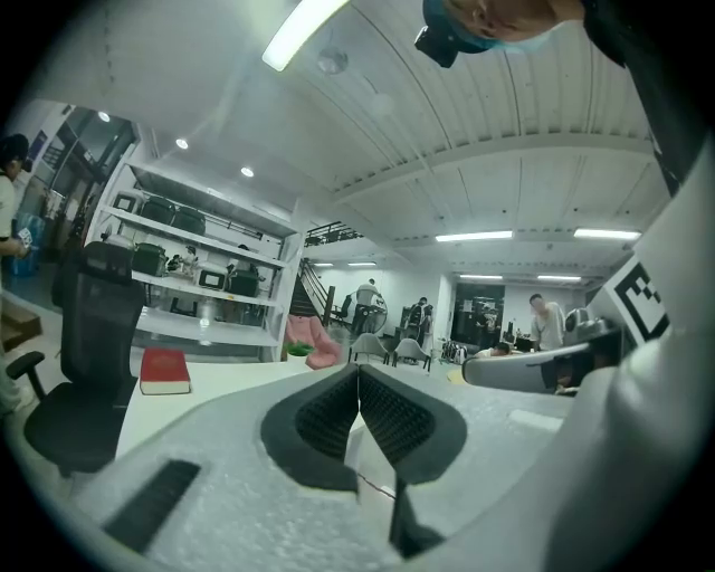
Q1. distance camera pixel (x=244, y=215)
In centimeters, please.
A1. ~155.4 cm.

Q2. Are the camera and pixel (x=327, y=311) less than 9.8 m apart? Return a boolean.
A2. True

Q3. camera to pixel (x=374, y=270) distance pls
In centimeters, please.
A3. ~584.0 cm.

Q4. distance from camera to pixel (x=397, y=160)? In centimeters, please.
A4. ~180.0 cm.

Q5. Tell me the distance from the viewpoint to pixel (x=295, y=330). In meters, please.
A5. ~2.177 m.

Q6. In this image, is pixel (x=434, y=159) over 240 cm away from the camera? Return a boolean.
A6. False

